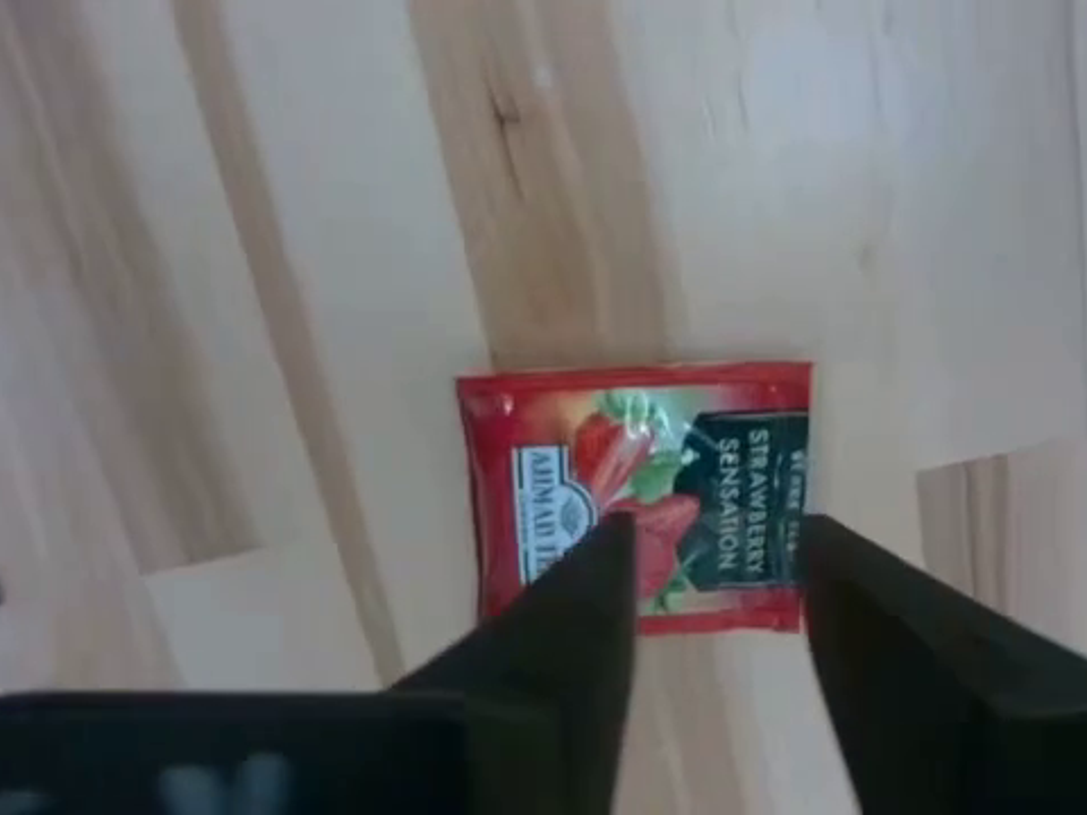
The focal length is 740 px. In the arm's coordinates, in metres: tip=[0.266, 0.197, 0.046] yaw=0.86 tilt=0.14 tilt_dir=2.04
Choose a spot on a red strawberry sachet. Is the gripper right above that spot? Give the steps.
Red strawberry sachet: pixel (669, 444)
Spot straight below the gripper: (685, 442)
Offset right in the image: about -0.004 m
Offset up in the image: about 0.000 m
Image right, in the arm's axes = (cos(yaw), sin(yaw)) = (cos(0.86), sin(0.86)) = (0.652, 0.758)
Image up, in the arm's axes = (-sin(yaw), cos(yaw)) = (-0.758, 0.652)
Move = offset right * image right + offset up * image up = -0.004 * (0.652, 0.758) + 0.000 * (-0.758, 0.652) = (-0.003, -0.003) m
Target = tip + move = (0.266, 0.197) + (-0.003, -0.003) = (0.263, 0.194) m
Distance to move = sqrt((-0.003)^2 + (-0.003)^2) = 0.004 m
Lined up (within 0.02 m)? 0.004 < 0.02, so yes
